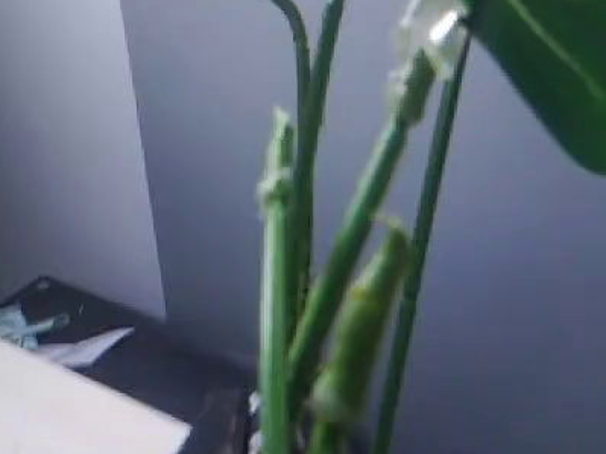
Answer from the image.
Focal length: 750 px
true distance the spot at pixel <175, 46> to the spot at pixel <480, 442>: 58.5 cm
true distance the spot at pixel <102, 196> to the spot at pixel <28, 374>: 44.9 cm
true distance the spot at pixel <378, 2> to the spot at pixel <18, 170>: 77.6 cm
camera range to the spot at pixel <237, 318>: 102.6 cm
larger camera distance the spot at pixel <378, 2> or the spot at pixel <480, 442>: The spot at pixel <480, 442>
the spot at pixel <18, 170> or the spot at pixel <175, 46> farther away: The spot at pixel <18, 170>
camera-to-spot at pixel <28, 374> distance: 73.8 cm
